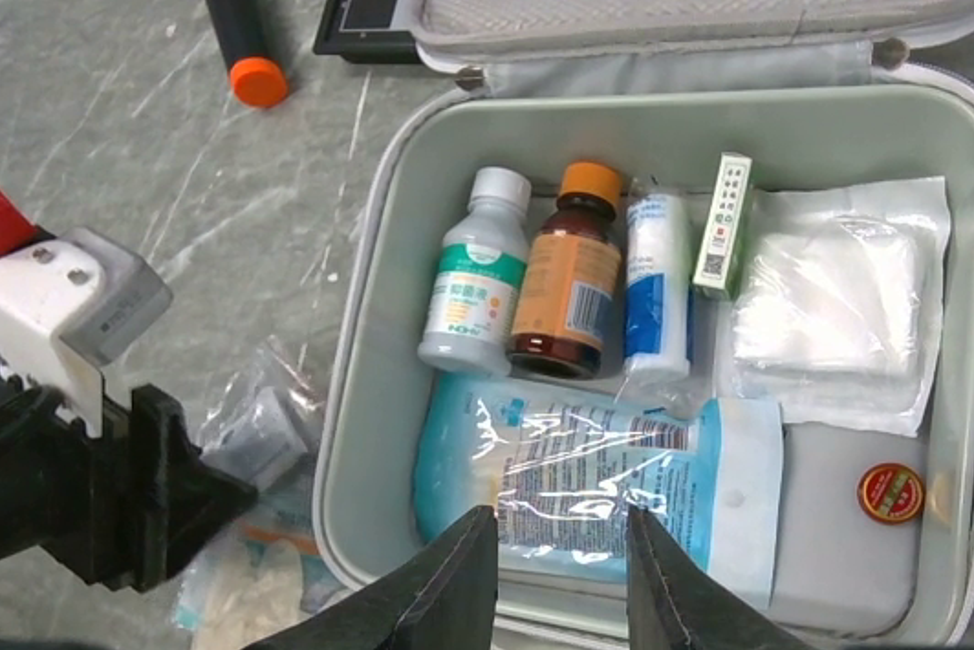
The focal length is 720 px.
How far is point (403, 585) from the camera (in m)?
0.099
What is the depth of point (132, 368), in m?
0.462
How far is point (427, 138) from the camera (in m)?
0.328
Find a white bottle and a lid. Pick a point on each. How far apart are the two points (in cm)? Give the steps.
White bottle: at (484, 249), depth: about 33.9 cm
Lid: at (495, 182), depth: about 35.1 cm
Gap in the image plane: about 3.7 cm
Depth gap = 35.1 - 33.9 = 1.2 cm
Distance = sqrt(gap in the image plane^2 + depth gap^2) = sqrt(3.7^2 + 1.2^2) = 3.9 cm
